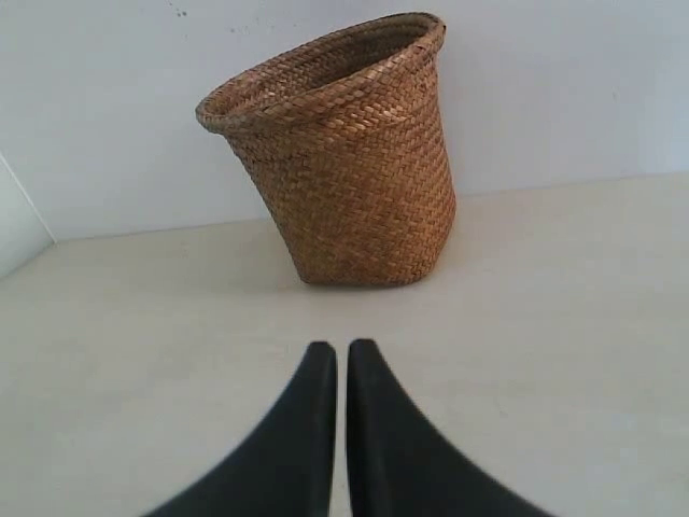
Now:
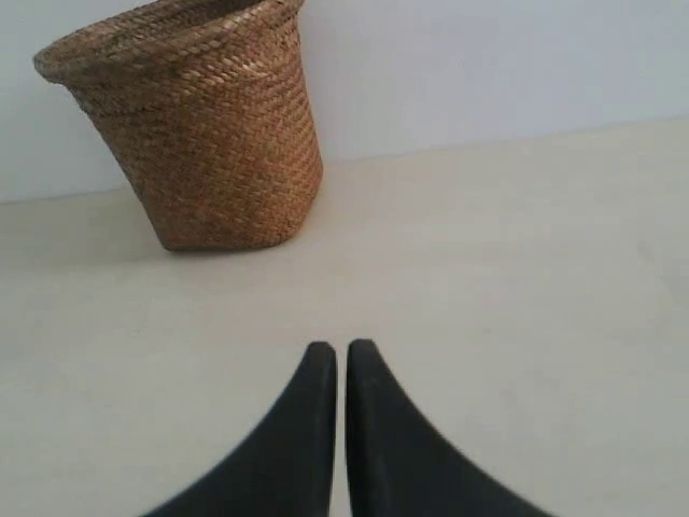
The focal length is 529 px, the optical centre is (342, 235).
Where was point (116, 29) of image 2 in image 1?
[263, 76]
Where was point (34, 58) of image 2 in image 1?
[197, 110]
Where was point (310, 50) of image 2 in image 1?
[446, 85]
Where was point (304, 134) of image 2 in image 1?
[439, 172]
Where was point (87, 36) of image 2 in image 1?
[239, 84]
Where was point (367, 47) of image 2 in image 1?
[507, 80]
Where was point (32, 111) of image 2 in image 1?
[189, 151]
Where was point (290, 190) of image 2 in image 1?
[425, 229]
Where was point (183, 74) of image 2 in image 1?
[328, 123]
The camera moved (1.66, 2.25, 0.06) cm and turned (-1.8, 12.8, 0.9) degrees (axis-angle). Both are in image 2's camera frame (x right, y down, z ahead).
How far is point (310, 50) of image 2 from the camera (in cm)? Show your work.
In image 1: (446, 85)
Lens distortion: small
Corrected for the turn = (446, 85) rotated by (1.8, -12.8, -0.9) degrees = (324, 69)
Disparity in y = 69 − 50 = 19 px
Pixels from centre = 69 − 235 = -166 px
Depth = (focal length × move down − pixels from centre × move ahead) ÷ disparity = (529 × 2.25 − (-166) × 0.06) ÷ 19 = (1190.25 − (-9.96)) ÷ 19 = 1200.21 ÷ 19 = 63.2 cm
